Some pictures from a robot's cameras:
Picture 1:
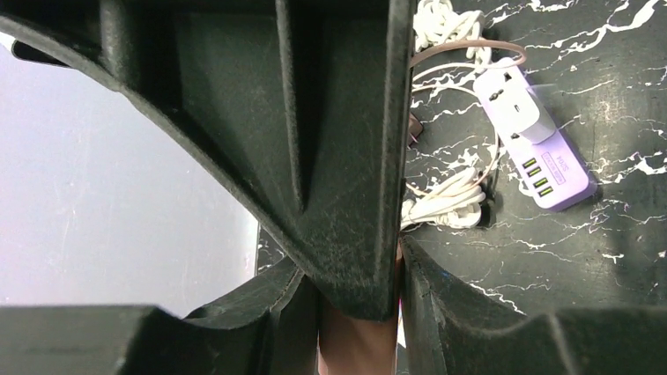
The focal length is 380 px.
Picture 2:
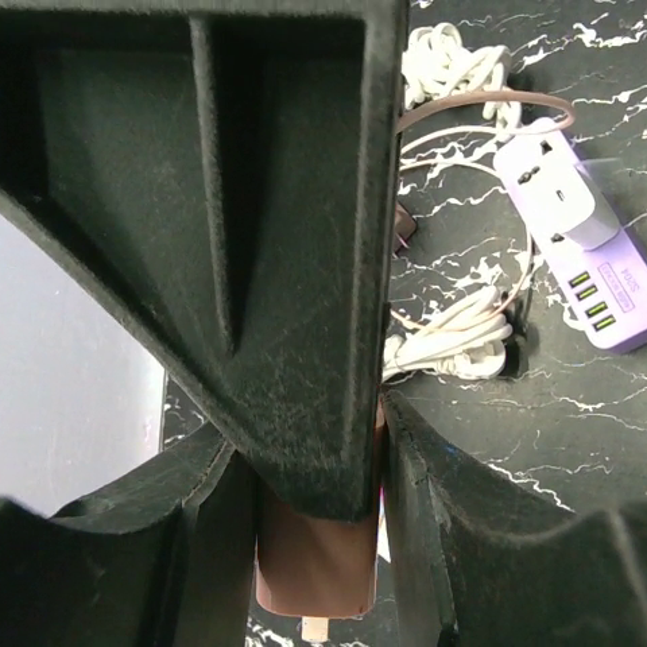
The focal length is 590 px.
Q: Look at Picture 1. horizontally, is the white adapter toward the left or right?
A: Right
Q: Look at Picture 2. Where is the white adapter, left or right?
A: Right
